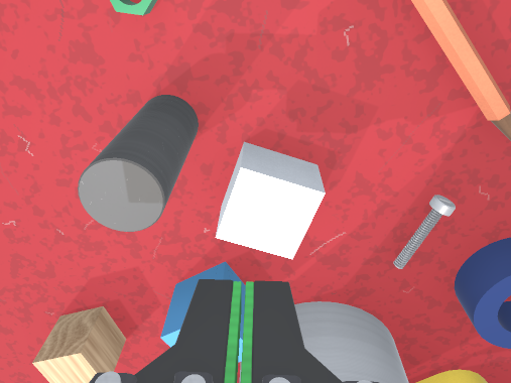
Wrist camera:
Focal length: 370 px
1. In the wrist camera image, does the gripper need to move up or down to point straight at the pencil at (440,18)?
(1) up (2) down
(1)
2. Which is closest to the gripper fingers — the bolt at (423,229) or the block at (270,201)?
(1) the bolt (2) the block
(2)
3. How much should the hand move up or down, in its own frame, to line up with the cylinder at (139,165)?
(1) up: 29 mm (2) down: 29 mm
(1)
4. relative position of the cube at (80,350) wrt fingertips in gripper coords
(1) left: 82 mm / down: 89 mm / forward: 49 mm (2) right: 82 mm / down: 89 mm / forward: 49 mm (3) left: 82 mm / up: 89 mm / forward: 49 mm (4) right: 82 mm / up: 89 mm / forward: 49 mm
(1)
5. Compare the roll of tape at (493,286) and the spot at (244,189): which is nearer the fingertips?
(1) the roll of tape at (493,286) (2) the spot at (244,189)
(2)
6. what's the side-to-side gap from the fingers to the pencil at (440,18)
(1) right: 64 mm (2) left: 64 mm
(1)
